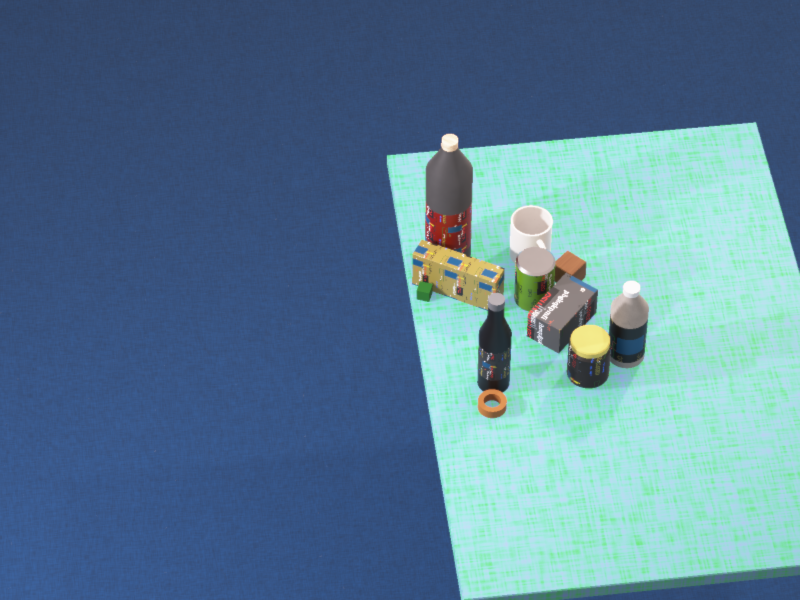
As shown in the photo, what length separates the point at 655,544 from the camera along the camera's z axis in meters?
5.142

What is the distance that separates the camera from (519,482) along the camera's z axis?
5233 millimetres

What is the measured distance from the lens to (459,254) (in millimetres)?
5481

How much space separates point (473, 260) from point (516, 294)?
105 mm

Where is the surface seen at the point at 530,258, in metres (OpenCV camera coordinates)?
(0.243, -0.077, 5.443)

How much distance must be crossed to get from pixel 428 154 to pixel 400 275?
34.16 inches

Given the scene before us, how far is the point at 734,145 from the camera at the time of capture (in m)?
5.792

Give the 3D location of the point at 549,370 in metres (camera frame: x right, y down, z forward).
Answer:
(0.276, 0.130, 5.406)

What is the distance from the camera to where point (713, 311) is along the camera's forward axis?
5.502m

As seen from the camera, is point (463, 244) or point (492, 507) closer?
point (492, 507)

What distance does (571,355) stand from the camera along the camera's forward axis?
5330mm

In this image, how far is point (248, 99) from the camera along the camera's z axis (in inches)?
274.93

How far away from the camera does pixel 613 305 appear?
17.485 feet

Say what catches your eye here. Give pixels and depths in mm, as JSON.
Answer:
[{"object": "box", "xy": [456, 274], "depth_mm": 5467}, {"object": "bottle", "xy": [628, 327], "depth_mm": 5324}]

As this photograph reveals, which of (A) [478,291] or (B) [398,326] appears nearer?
(A) [478,291]

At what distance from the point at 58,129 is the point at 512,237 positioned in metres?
1.735

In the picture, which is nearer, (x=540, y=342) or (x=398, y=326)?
(x=540, y=342)

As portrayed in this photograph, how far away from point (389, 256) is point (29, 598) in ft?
3.953
